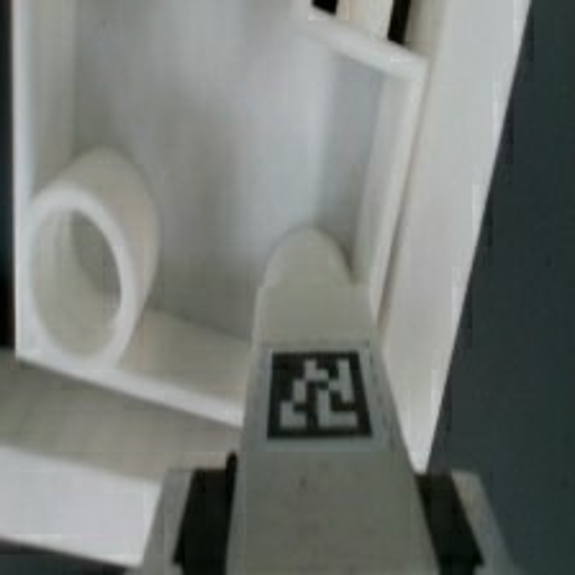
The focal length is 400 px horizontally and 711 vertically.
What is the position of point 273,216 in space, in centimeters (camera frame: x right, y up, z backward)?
(-0.6, 1.3, -14.1)

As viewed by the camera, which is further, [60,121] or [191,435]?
[191,435]

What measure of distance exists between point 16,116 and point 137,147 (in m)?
0.035

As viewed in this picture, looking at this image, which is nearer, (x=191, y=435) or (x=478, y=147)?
(x=478, y=147)

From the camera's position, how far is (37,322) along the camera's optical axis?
0.119 metres

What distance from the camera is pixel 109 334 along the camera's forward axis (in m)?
0.125

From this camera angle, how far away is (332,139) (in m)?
0.136

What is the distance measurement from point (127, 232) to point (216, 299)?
1.47 inches

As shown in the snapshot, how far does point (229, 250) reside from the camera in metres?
0.143

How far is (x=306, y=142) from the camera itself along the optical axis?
0.136 metres

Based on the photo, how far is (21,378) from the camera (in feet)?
0.464

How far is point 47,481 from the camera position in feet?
0.421

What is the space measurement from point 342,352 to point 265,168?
2.46 inches

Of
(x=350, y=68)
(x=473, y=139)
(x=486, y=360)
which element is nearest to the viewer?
(x=473, y=139)

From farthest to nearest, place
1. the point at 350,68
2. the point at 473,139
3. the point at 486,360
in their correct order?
1. the point at 486,360
2. the point at 350,68
3. the point at 473,139

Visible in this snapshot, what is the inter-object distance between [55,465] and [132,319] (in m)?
0.038

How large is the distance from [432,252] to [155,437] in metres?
0.097

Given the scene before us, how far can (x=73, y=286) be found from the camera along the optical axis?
13.5cm

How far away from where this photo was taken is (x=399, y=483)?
0.066 metres

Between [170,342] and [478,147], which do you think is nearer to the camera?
[478,147]

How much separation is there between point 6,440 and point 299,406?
10.4cm

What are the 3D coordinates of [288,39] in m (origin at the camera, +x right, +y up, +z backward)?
(-0.001, 0.043, -0.128)

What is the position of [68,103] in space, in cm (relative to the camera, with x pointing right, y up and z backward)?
(-7.0, 3.2, -12.8)
